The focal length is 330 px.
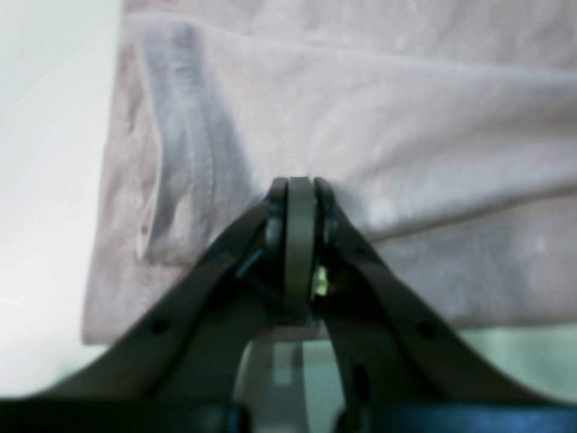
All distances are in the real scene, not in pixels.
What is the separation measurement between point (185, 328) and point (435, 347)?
48mm

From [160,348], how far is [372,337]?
0.04 metres

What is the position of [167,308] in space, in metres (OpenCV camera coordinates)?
(-0.025, 0.019, 0.070)

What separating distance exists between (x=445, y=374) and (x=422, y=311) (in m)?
0.01

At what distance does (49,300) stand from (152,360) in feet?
0.34

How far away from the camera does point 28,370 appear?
5.05 inches

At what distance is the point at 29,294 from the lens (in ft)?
0.43

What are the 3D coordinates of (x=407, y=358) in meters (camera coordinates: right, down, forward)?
(0.022, 0.026, 0.059)

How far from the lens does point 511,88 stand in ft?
0.50

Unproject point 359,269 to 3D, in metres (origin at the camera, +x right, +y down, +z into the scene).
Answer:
(0.018, 0.013, 0.080)

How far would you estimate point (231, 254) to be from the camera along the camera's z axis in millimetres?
87

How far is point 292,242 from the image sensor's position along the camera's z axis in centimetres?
9.5

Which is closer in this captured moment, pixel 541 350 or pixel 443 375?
pixel 443 375

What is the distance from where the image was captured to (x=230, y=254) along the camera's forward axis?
0.09 metres

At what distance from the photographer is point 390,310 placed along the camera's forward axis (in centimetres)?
6.8

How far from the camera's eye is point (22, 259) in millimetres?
130

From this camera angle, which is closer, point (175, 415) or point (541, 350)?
point (175, 415)

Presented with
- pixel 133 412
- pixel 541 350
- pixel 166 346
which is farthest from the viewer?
pixel 541 350

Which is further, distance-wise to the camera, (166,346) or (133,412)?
(166,346)

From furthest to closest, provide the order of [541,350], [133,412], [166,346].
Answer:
[541,350] → [166,346] → [133,412]

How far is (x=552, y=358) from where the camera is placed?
0.523 feet

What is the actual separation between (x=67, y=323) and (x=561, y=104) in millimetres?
245
